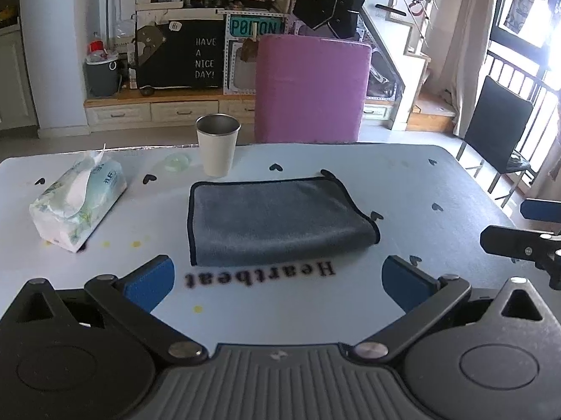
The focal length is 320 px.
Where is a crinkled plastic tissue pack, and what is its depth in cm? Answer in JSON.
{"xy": [79, 204], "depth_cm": 41.6}
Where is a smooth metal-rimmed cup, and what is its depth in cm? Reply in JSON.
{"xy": [218, 145], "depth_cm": 55.6}
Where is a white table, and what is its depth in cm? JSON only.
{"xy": [427, 181], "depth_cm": 68.5}
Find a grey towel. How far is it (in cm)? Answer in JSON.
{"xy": [279, 221], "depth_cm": 52.0}
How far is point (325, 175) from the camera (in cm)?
64.8
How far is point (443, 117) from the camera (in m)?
2.630
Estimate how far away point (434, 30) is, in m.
2.530
